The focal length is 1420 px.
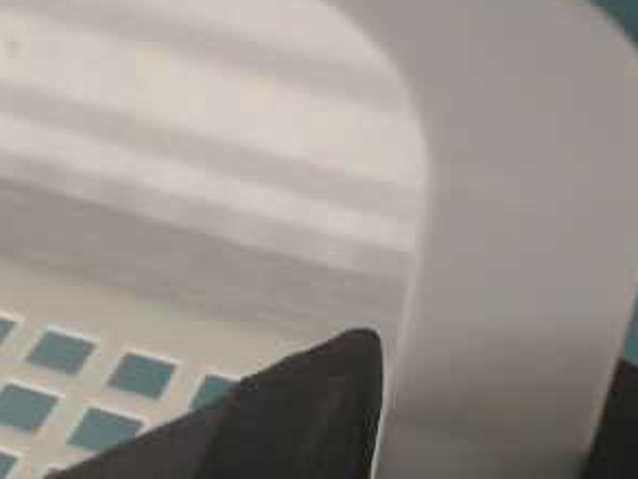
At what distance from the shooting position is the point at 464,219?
0.374 ft

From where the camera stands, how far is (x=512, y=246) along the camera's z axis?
0.114 meters

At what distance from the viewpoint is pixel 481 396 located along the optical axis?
0.122 meters

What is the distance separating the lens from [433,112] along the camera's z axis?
111 mm

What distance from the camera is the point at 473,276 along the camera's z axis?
0.382 ft

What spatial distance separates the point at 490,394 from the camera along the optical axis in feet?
0.398

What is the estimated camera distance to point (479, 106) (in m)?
0.109
